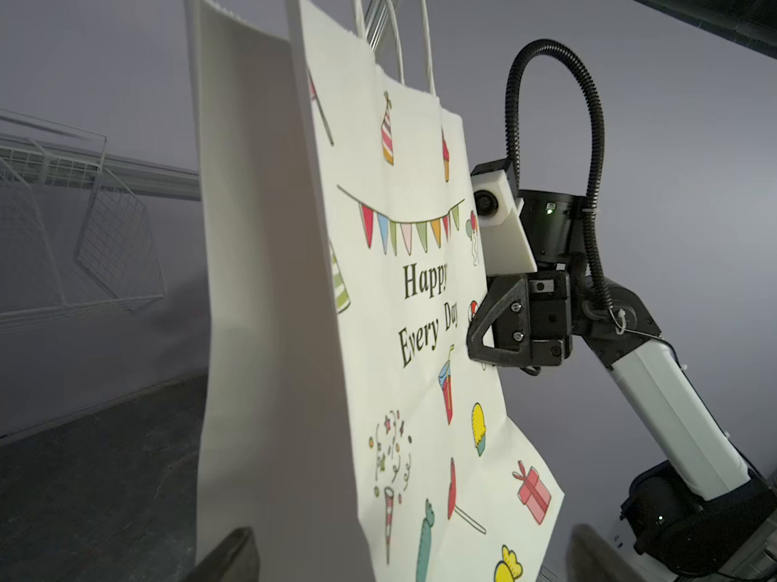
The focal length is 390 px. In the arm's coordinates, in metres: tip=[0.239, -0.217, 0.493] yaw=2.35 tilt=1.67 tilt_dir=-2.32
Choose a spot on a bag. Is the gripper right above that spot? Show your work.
Bag: at (342, 235)
Where the gripper would land: below the picture
Offset right in the picture ≈ -0.041 m
Offset up in the picture ≈ 0.034 m
Picture right, in the arm's axes = (cos(yaw), sin(yaw)) = (cos(2.35), sin(2.35)) = (-0.703, 0.711)
Picture up, in the arm's axes = (-sin(yaw), cos(yaw)) = (-0.711, -0.703)
Move = offset right × picture right + offset up × picture up = -0.041 × (-0.703, 0.711) + 0.034 × (-0.711, -0.703) = (0.005, -0.053) m
Target = tip + move = (0.239, -0.217) + (0.005, -0.053) = (0.244, -0.270) m
Distance to move = √(0.005² + (-0.053)²) = 0.053 m
Lined up (within 0.02 m)? 0.053 ≥ 0.02, so no
